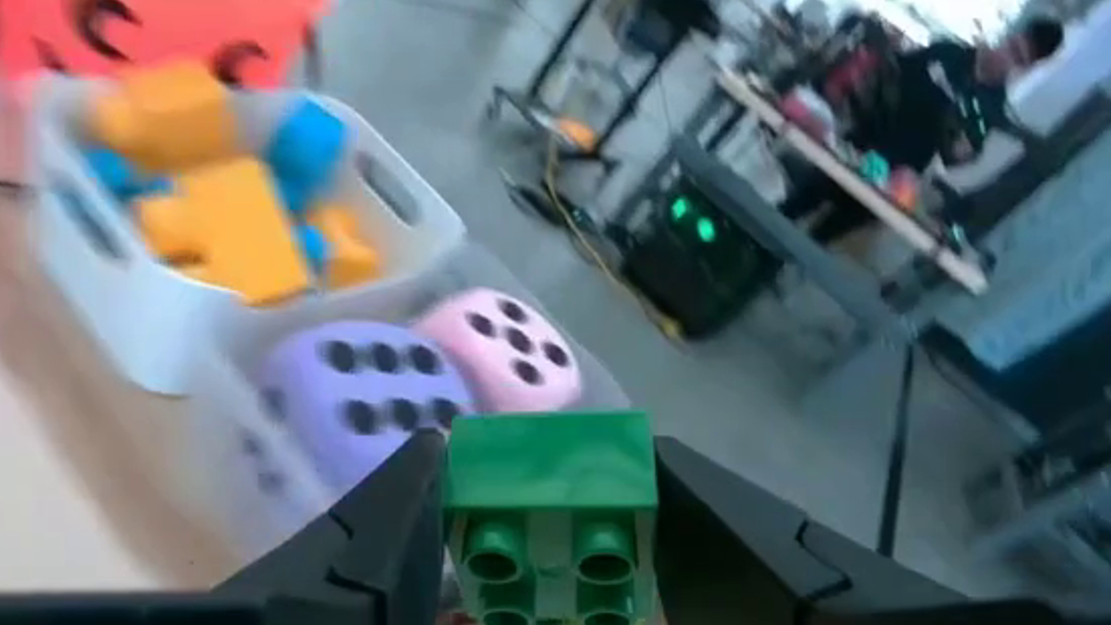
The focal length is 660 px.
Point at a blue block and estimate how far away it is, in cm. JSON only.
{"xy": [307, 144], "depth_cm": 35.7}
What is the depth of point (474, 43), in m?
4.035
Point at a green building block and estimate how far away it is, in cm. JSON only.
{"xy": [549, 476], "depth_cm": 9.9}
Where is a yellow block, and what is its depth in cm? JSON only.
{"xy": [216, 224], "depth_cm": 28.6}
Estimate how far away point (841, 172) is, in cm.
255.7
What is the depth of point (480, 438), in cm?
10.5
